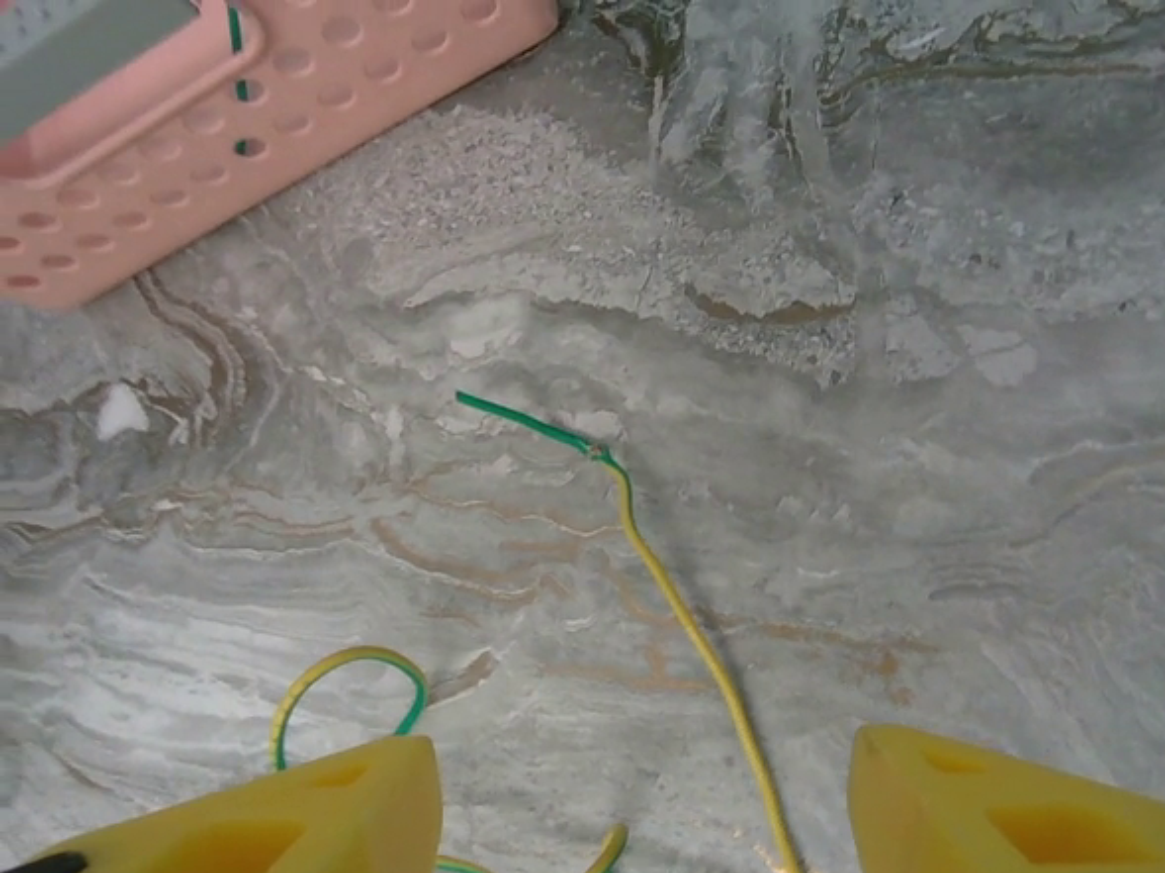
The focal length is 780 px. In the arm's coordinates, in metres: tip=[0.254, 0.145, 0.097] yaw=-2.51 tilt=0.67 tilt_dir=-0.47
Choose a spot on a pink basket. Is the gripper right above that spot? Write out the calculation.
Pink basket: at (200, 129)
Going straight down, the gripper lands at: (772, 686)
Offset right in the picture: about -0.127 m
Offset up in the picture: about 0.136 m
Picture right, in the arm's axes = (cos(yaw), sin(yaw)) = (cos(-2.51), sin(-2.51)) = (-0.807, -0.590)
Picture up, in the arm's axes = (-sin(yaw), cos(yaw)) = (0.590, -0.807)
Move = offset right * picture right + offset up * picture up = -0.127 * (-0.807, -0.590) + 0.136 * (0.590, -0.807) = (0.183, -0.035) m
Goal = tip + move = (0.254, 0.145) + (0.183, -0.035) = (0.437, 0.110) m
Distance to move = sqrt(0.183^2 + (-0.035)^2) = 0.186 m
Lined up (within 0.02 m)? 0.186 >= 0.02, so no
